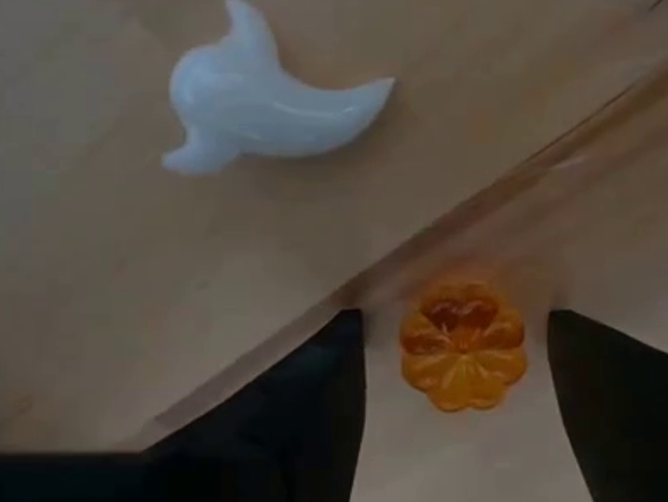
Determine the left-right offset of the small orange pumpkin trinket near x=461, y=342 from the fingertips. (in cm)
0.2 cm left
